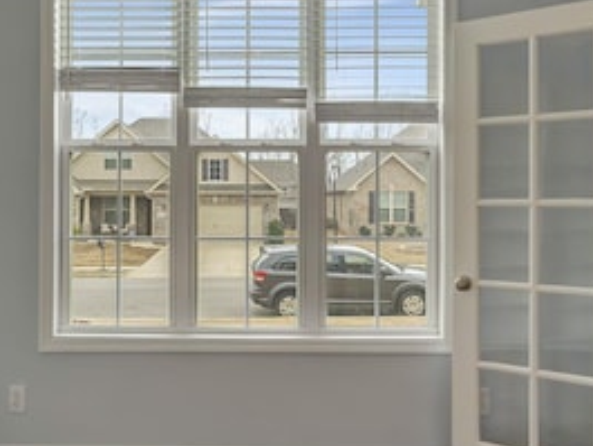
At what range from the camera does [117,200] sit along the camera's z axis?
131 inches

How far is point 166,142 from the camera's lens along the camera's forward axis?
3.32 meters

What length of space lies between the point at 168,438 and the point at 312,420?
67 centimetres

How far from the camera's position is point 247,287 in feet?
11.1

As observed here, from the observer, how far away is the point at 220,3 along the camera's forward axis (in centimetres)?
330

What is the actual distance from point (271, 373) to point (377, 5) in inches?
69.4

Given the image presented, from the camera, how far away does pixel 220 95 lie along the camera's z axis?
10.8 feet

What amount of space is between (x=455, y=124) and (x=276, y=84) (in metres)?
0.82

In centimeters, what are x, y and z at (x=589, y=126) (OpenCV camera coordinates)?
(114, -38, 289)

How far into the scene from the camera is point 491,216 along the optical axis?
3.13 m

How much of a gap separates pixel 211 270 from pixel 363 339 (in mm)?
770

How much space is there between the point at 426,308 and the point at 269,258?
2.51 feet

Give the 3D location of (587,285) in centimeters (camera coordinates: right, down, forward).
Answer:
(113, 24, 293)

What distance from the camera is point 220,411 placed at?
3.34 meters

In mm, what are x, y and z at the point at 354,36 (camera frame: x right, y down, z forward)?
(262, -862, 3341)

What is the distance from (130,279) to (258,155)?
0.83 meters

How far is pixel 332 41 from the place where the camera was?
3.34 meters

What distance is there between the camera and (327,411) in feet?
11.0
